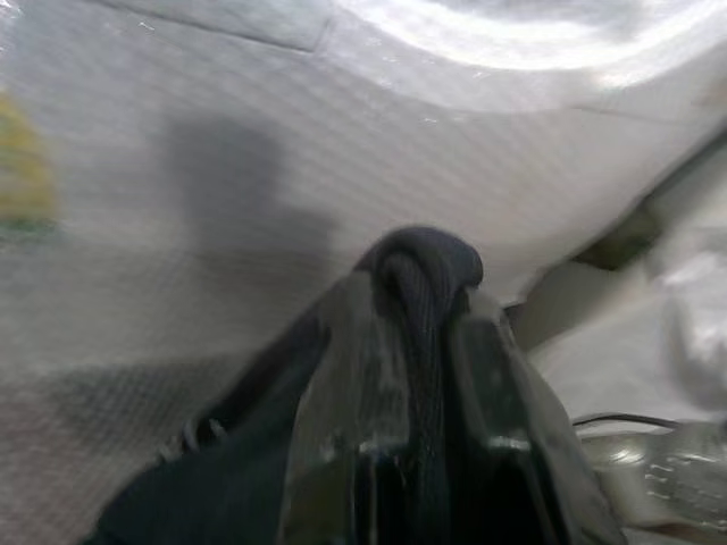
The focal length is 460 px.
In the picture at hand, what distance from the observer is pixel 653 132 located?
1.003 feet

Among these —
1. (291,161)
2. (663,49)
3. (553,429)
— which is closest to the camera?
(553,429)

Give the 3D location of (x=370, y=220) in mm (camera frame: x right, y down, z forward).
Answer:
(0, -25, 234)

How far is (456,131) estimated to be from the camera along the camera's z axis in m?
0.216

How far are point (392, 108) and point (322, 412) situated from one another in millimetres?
159

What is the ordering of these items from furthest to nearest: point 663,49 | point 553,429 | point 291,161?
point 663,49, point 291,161, point 553,429

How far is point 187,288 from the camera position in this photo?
224mm

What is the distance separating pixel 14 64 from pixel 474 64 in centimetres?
17.3

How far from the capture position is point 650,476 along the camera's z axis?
0.321m

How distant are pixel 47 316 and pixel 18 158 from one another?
8.1 cm

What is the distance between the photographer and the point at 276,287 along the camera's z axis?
9.82 inches

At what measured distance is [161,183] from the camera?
0.577 ft

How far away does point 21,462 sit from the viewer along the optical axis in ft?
0.759

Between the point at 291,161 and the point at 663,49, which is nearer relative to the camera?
the point at 291,161

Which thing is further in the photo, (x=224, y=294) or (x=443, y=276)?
(x=224, y=294)

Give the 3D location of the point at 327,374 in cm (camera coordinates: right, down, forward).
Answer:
(-0.6, 1.5, 6.9)

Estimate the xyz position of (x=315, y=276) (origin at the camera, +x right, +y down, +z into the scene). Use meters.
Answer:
(-0.030, 0.003, 0.254)

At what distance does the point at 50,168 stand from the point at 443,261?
145mm

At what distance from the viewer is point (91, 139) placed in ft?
0.504

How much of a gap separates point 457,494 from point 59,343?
8.54 inches

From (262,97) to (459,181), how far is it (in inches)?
4.43

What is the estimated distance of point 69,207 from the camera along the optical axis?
168 millimetres

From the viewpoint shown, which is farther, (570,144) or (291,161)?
(570,144)
